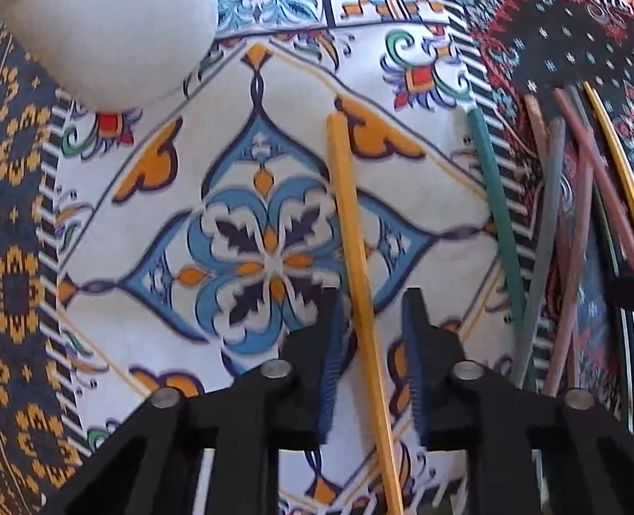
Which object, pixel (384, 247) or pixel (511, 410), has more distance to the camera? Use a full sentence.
Of pixel (384, 247) and pixel (511, 410), the one with the larger depth is pixel (384, 247).
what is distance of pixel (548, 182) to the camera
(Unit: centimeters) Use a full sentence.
Measured from the camera, pixel (548, 182) is 13.2 centimeters away.
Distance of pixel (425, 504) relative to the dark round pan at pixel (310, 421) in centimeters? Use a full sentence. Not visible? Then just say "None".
None
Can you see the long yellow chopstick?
Yep.
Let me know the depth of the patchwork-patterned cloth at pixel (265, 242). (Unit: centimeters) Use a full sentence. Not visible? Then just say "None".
The camera depth at the patchwork-patterned cloth at pixel (265, 242) is 13.4 centimeters.
